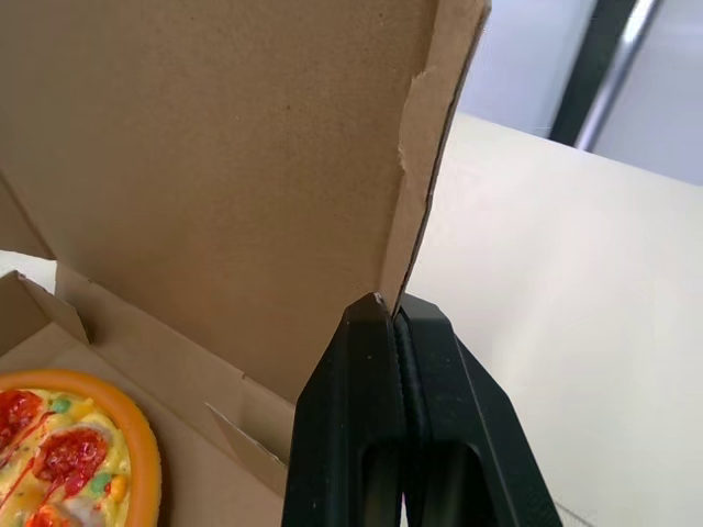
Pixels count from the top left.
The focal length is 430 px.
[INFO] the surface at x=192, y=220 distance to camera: 15.2 centimeters
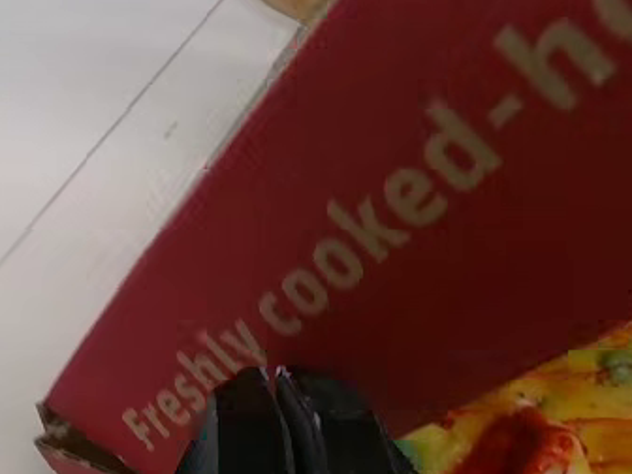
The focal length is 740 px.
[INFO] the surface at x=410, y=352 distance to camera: 9.4 centimeters
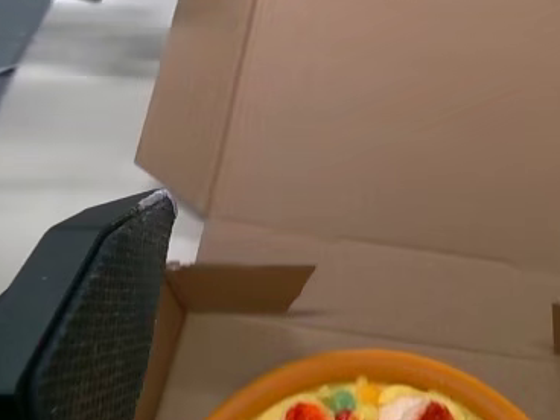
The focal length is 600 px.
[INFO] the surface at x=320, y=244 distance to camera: 30.2 centimeters
